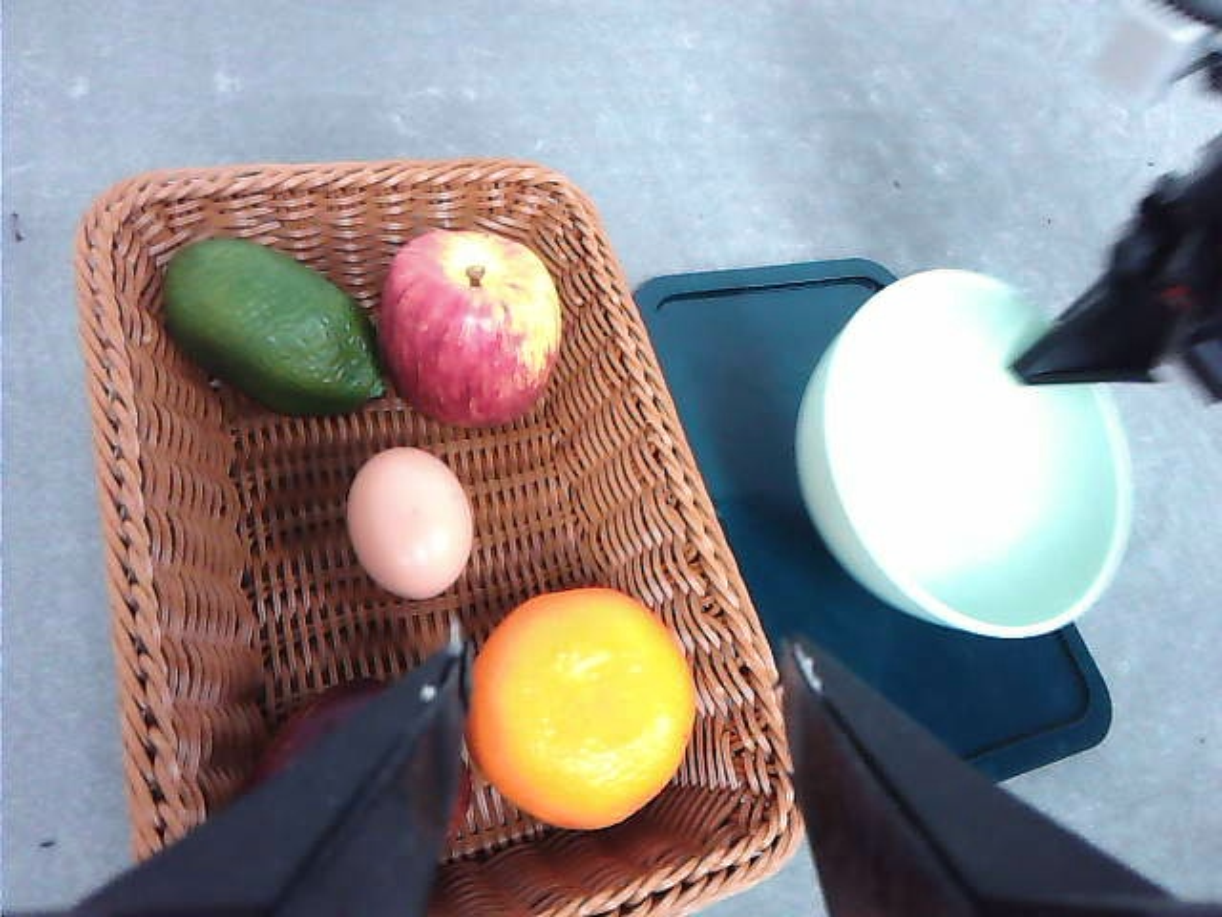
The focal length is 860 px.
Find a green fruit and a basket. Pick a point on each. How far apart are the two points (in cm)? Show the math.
Green fruit: pixel (260, 319), depth ≈ 31.2 cm
Basket: pixel (249, 610), depth ≈ 31.3 cm
Offset across the image ≈ 10.4 cm
Depth offset = 31.3 - 31.2 = 0.1 cm
Total distance = √(offset across the image² + depth offset²) = √(10.4² + 0.1²) = 10.4 cm
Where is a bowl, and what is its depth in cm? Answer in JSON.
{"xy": [965, 488], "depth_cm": 39.4}
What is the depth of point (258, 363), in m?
0.315
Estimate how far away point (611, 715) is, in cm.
27.3
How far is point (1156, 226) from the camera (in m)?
0.326
